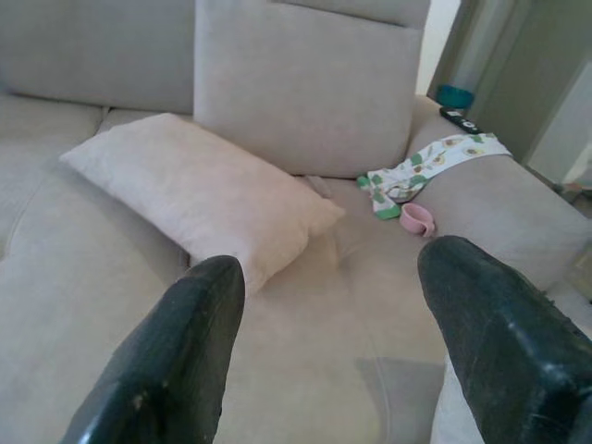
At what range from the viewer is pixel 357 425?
53.7 centimetres

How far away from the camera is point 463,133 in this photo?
100.2 centimetres

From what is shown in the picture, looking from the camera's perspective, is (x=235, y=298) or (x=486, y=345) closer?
(x=486, y=345)

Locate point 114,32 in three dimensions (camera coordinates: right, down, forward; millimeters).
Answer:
(-532, -565, 1083)

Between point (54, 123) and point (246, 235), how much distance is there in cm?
80.4

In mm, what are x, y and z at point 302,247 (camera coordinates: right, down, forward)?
(14, 42, 690)

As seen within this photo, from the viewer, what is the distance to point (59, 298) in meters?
0.585

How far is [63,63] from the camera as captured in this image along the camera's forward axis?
3.596 ft

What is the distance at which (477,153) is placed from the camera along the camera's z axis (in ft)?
3.066

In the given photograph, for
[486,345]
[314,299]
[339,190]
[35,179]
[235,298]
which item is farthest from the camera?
[339,190]

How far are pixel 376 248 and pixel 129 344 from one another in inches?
31.77

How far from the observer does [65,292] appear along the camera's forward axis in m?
0.593

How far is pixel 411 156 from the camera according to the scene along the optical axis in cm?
102.5

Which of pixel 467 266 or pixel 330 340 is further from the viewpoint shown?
pixel 330 340

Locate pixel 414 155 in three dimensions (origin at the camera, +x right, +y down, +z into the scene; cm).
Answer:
(32.2, -18.6, 100.2)

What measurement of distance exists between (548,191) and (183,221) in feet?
2.636

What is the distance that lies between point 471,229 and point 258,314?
1.672 ft

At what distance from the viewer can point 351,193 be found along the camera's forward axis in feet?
3.218

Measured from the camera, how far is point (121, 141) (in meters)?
0.756

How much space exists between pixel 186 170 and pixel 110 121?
0.612m

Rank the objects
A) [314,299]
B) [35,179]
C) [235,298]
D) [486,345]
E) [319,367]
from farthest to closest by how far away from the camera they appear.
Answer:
[35,179]
[314,299]
[319,367]
[235,298]
[486,345]

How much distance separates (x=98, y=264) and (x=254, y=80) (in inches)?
21.62

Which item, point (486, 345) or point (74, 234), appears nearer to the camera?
point (486, 345)
